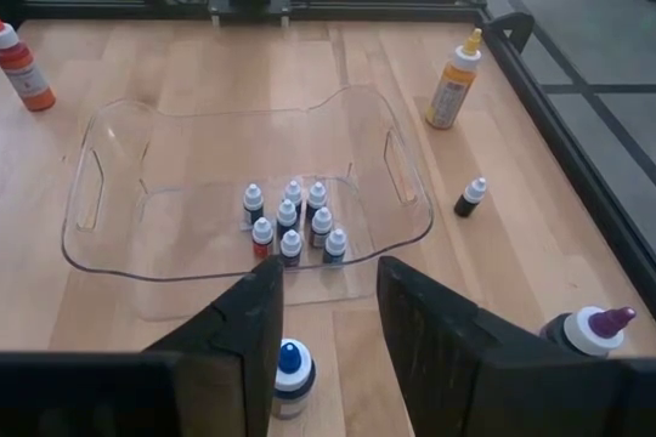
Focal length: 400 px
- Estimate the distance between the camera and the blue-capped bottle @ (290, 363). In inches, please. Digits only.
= 9.1
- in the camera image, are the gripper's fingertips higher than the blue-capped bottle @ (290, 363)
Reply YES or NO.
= YES
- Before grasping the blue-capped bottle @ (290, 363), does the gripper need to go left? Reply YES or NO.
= YES
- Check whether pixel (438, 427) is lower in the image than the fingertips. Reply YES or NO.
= YES
